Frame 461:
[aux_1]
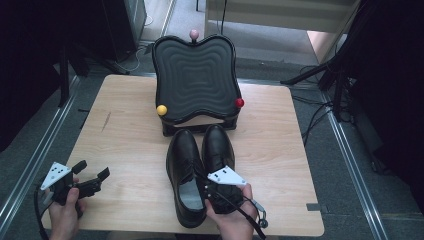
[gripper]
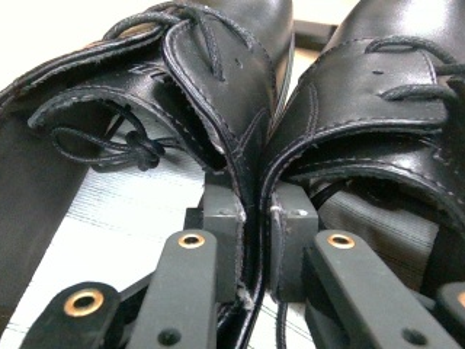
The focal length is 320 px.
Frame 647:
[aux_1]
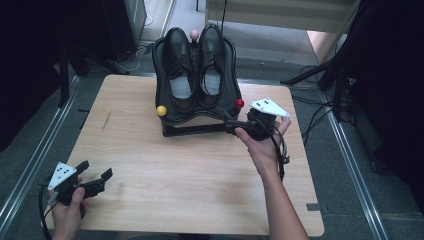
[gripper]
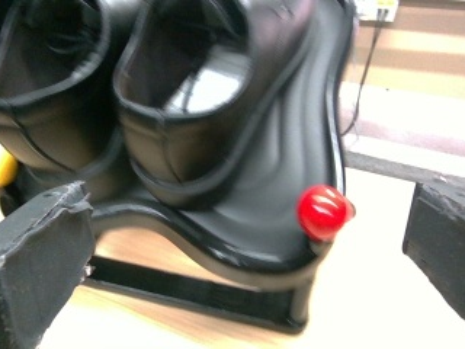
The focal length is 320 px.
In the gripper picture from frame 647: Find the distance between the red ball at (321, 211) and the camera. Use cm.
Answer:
around 18.7 cm
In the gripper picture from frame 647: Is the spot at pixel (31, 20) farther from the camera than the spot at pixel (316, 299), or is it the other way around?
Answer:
the spot at pixel (316, 299)
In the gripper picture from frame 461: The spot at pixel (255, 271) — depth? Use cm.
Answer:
around 8.8 cm
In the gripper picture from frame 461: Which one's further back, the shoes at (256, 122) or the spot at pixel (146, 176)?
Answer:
the spot at pixel (146, 176)
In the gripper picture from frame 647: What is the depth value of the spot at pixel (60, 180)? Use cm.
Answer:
around 22.7 cm
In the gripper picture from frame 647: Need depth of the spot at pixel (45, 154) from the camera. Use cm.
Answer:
around 20.3 cm
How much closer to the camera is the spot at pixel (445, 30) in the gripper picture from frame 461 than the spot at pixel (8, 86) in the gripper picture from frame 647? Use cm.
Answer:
8.4 cm
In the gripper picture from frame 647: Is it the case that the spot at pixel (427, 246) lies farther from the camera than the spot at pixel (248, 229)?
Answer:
no
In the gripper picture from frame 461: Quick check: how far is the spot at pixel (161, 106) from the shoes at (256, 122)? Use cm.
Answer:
around 3.1 cm
